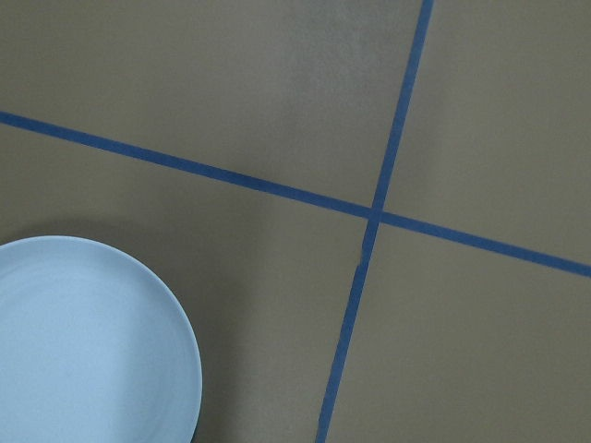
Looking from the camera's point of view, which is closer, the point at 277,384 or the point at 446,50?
the point at 277,384

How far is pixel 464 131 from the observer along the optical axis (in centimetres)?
38.3

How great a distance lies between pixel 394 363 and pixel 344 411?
0.192 feet

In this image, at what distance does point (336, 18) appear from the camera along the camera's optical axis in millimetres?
384

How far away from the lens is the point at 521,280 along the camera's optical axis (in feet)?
1.236

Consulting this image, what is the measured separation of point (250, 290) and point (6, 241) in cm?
20.9

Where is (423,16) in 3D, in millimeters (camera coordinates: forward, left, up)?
(388, -115, 186)

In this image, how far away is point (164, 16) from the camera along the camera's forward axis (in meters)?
0.376

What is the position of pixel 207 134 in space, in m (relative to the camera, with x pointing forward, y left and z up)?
(0.371, 0.078, 0.075)

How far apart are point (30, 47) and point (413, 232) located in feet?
1.212

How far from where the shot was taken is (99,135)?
0.367 meters

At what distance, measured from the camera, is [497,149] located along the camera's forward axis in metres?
0.383

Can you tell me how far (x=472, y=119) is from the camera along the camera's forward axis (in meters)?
0.384

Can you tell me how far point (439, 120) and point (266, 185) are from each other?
0.165 metres

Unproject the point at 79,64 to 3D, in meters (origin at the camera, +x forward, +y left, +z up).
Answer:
(0.370, 0.188, 0.135)

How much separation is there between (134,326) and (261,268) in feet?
0.379

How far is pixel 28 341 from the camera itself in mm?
349

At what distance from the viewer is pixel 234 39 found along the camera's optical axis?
37.8cm

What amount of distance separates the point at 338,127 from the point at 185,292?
0.195 meters
